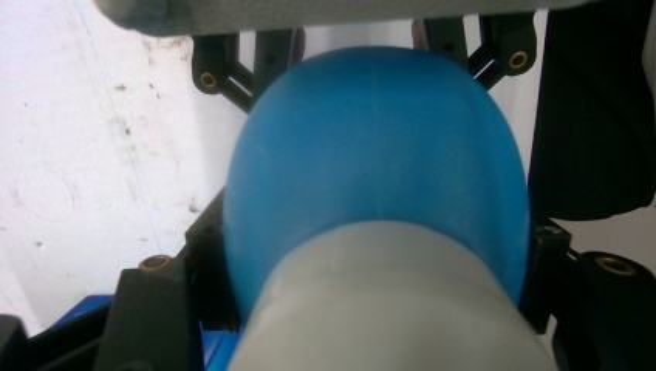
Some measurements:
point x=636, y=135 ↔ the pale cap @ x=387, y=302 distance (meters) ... 0.367
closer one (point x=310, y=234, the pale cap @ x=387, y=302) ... pale cap @ x=387, y=302
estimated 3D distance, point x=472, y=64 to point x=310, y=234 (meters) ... 0.069
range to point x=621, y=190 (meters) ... 0.325
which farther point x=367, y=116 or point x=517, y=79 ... point x=517, y=79
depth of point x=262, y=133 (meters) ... 0.082
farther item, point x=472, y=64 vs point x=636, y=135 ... point x=636, y=135
